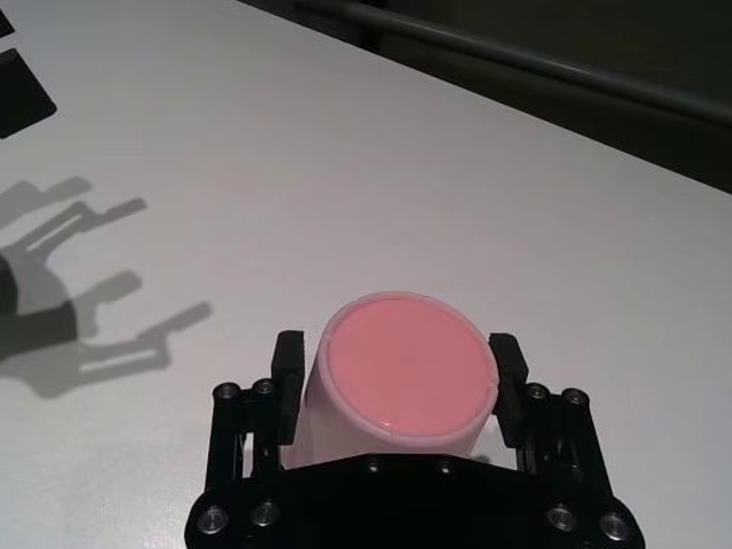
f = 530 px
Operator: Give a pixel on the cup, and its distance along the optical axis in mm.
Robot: <406, 365>, 151 millimeters
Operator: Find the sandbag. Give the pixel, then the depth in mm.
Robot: No sandbag in view.
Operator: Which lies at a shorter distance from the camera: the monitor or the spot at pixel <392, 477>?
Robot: Not in this picture.
